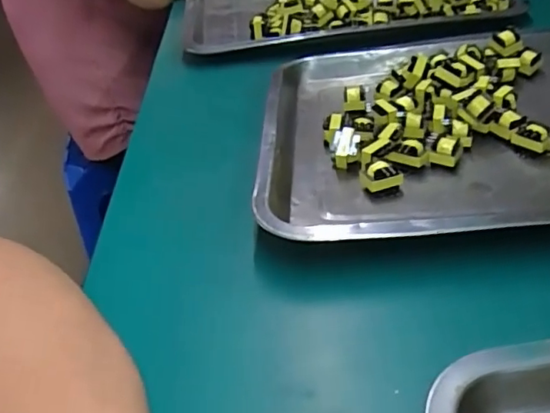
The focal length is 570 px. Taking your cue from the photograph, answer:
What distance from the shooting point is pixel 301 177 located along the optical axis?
419 millimetres

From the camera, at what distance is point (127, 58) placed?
95.2 centimetres

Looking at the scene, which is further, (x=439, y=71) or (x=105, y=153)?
(x=105, y=153)

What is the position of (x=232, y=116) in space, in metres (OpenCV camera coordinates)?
(-0.036, -0.079, 0.499)

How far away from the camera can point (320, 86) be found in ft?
1.796

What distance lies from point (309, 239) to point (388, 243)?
45mm

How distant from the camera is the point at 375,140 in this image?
16.49 inches

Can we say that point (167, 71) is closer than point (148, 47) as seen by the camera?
Yes

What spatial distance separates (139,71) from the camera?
96.0 cm

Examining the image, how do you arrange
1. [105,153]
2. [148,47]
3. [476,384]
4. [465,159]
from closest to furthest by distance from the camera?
1. [476,384]
2. [465,159]
3. [148,47]
4. [105,153]

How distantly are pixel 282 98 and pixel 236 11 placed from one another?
0.335m

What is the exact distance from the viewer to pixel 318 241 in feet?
1.072

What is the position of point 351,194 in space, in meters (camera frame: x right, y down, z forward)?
(0.054, -0.009, 0.395)

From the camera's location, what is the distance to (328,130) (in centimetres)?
44.3

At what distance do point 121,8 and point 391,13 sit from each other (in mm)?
456

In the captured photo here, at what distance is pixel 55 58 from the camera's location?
101.8 cm

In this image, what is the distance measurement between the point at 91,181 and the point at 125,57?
0.295 meters

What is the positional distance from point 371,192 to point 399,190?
2.0 centimetres

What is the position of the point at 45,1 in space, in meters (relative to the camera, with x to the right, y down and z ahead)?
(-0.380, -0.340, 0.971)

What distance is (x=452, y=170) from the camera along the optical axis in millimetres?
404

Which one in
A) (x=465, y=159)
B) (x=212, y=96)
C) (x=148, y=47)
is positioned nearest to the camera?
(x=465, y=159)

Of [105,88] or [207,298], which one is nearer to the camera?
[207,298]

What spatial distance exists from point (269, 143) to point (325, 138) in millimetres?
57
